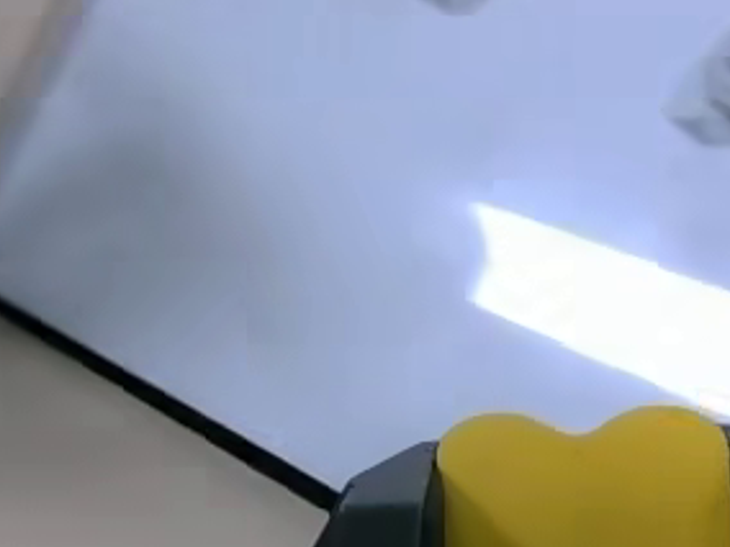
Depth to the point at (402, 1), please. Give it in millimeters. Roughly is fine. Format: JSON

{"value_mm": 242}

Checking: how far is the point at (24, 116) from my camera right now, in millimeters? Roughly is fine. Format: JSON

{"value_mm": 306}

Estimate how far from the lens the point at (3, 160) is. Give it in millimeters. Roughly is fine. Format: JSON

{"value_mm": 305}

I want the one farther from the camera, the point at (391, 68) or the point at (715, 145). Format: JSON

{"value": "point at (391, 68)"}

